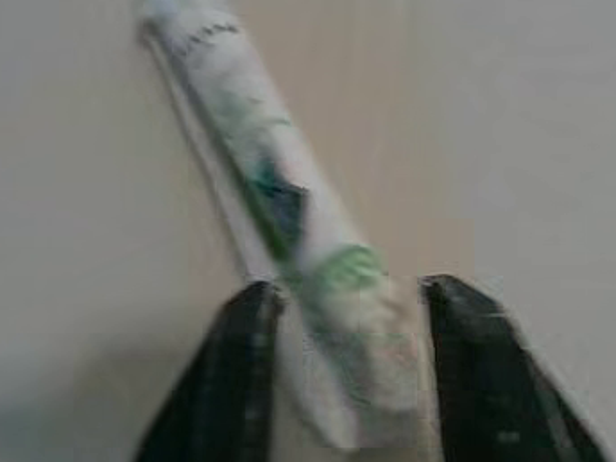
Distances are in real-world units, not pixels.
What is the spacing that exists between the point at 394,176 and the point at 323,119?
26mm

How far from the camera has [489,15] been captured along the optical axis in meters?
0.181

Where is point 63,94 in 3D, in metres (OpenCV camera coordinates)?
(-0.069, -0.039, 0.205)

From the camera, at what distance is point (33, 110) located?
0.205m

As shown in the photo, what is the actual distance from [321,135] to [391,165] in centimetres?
2.0

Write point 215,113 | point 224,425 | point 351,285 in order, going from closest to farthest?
point 224,425 → point 351,285 → point 215,113

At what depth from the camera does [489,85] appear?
0.170 metres

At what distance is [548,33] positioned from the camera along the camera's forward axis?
0.173 m

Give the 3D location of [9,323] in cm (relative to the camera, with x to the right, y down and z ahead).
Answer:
(-7.0, 2.2, 17.3)

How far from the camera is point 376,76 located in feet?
0.593

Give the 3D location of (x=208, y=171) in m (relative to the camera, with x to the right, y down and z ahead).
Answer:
(-0.024, -0.015, 0.178)

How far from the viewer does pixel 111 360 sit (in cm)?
16.0

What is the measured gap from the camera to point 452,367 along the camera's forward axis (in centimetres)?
9.4

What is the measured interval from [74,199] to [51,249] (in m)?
0.014

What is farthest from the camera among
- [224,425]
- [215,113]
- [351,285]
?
[215,113]

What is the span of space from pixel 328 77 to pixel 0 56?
0.108 metres

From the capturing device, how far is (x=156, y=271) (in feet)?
0.552

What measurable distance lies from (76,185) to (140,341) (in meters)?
0.050

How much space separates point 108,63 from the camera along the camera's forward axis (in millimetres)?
206

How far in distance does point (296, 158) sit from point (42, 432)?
7.9 centimetres

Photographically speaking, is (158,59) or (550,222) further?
(158,59)

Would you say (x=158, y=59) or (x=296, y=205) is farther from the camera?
(x=158, y=59)
